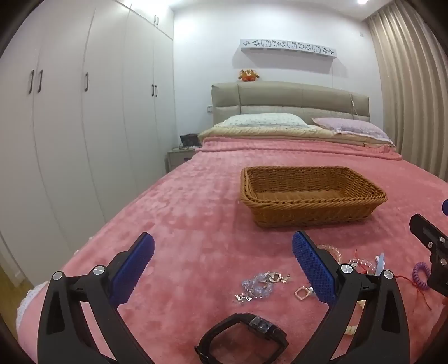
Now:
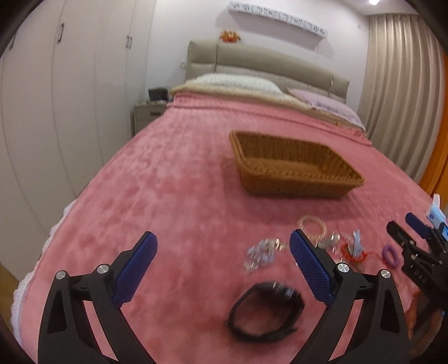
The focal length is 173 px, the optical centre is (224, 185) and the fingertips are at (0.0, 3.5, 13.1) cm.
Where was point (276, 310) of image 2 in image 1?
[259, 347]
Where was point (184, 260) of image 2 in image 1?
[178, 286]
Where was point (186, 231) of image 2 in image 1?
[187, 262]
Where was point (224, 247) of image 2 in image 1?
[221, 278]
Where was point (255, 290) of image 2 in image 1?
[240, 322]
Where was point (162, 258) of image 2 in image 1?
[159, 282]
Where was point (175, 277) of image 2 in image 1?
[166, 300]
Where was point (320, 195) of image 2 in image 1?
[339, 220]
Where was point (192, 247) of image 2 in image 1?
[189, 276]
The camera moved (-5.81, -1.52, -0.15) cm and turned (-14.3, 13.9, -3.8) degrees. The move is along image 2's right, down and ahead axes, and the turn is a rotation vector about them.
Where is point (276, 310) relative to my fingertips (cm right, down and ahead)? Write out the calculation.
Same point in image 1: (259, 347)
Lens distortion: too large to triangulate
Estimated depth ≈ 13.8 cm
Right of the camera ≈ 5.4 cm
Down from the camera ≈ 13.0 cm
From the fingertips = (right, down, depth) − fingertips = (5.4, 13.0, 13.8) − (0.0, 3.5, 13.1) = (5.4, 9.5, 0.7) cm
Is that point where the fingertips would close? no
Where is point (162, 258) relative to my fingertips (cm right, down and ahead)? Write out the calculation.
Same point in image 1: (159, 282)
Lens distortion: too large to triangulate
Estimated depth ≈ 17.7 cm
Right of the camera ≈ -7.1 cm
Down from the camera ≈ 8.4 cm
From the fingertips = (right, down, depth) − fingertips = (-7.1, 8.4, 17.7) − (0.0, 3.5, 13.1) = (-7.1, 4.9, 4.6) cm
Is that point where the fingertips would close? no
